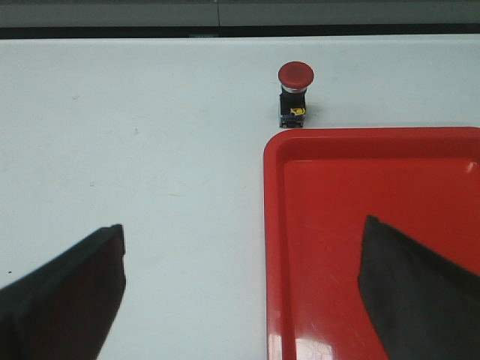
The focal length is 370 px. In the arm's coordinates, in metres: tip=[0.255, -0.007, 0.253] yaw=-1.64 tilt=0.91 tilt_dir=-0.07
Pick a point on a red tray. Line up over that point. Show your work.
Red tray: at (414, 178)
Going straight down, the gripper lands at: (229, 350)
Gap right in the picture ≈ 0.197 m
Gap up in the picture ≈ 0.171 m
Picture right, in the arm's axes = (cos(yaw), sin(yaw)) = (cos(-1.64), sin(-1.64)) = (-0.069, -0.998)
Picture up, in the arm's axes = (-sin(yaw), cos(yaw)) = (0.998, -0.069)
Move = gap right · picture right + gap up · picture up = 0.197 · (-0.069, -0.998) + 0.171 · (0.998, -0.069) = (0.157, -0.208) m
Target = tip + move = (0.255, -0.007) + (0.157, -0.208) = (0.412, -0.215) m
Distance to move = √(0.157² + (-0.208)²) = 0.261 m
Lined up before the move (within 0.02 m)? 0.261 ≥ 0.02, so no
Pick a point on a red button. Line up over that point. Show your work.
Red button: at (295, 74)
Going straight down, the gripper lands at: (229, 350)
Gap right in the picture ≈ 0.063 m
Gap up in the picture ≈ 0.257 m
Picture right, in the arm's axes = (cos(yaw), sin(yaw)) = (cos(-1.64), sin(-1.64)) = (-0.069, -0.998)
Picture up, in the arm's axes = (-sin(yaw), cos(yaw)) = (0.998, -0.069)
Move = gap right · picture right + gap up · picture up = 0.063 · (-0.069, -0.998) + 0.257 · (0.998, -0.069) = (0.252, -0.081) m
Target = tip + move = (0.255, -0.007) + (0.252, -0.081) = (0.507, -0.088) m
Distance to move = √(0.252² + (-0.081)²) = 0.265 m
Lined up before the move (within 0.02 m)? 0.265 ≥ 0.02, so no
